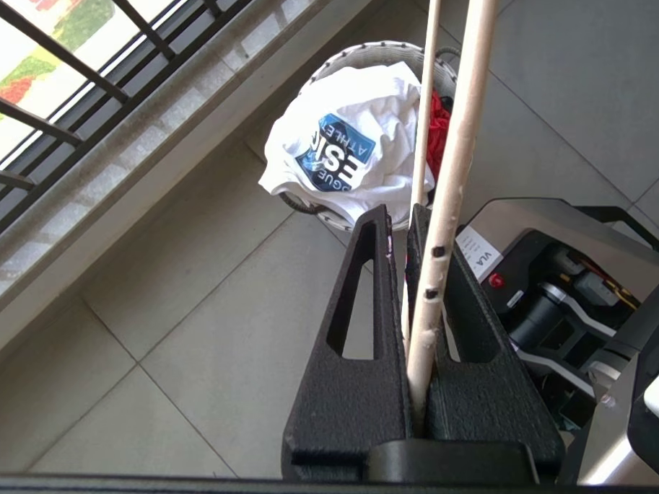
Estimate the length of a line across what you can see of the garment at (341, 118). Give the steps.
Actual span ≈ 25.6 cm
Opposite edges: (333, 209), (346, 68)
Span in the image = √((346 − 333)² + (209 − 68)²) = 142 px
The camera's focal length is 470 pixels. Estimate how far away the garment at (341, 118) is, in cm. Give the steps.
Depth = focal length × actual span ÷ span in the image = 470 × 25.6 ÷ 142 = 84.7 cm
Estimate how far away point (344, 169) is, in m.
0.83
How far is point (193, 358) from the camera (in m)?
1.21
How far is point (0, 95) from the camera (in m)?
0.76
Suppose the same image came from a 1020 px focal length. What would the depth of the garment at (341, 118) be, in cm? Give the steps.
Depth = focal length × actual span ÷ span in the image = 1020 × 25.6 ÷ 142 = 183.9 cm
